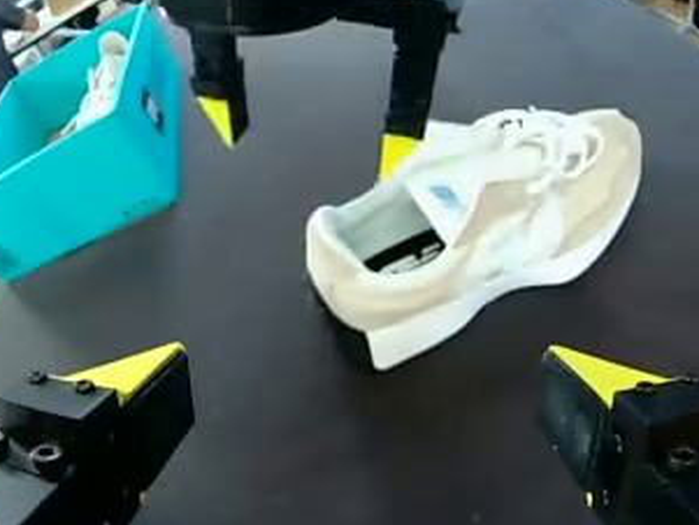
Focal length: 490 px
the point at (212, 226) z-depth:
0.503 metres
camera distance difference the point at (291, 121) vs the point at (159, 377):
0.476 metres
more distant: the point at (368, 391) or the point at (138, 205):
the point at (138, 205)
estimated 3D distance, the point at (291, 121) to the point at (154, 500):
0.442 metres
